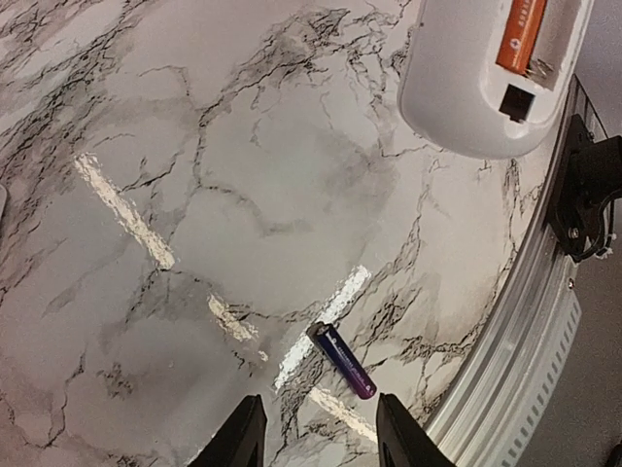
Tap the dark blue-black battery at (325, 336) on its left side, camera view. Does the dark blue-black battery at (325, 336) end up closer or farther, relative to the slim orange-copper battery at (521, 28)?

closer

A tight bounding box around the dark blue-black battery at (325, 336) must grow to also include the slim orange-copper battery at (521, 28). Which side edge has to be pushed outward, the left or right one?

right

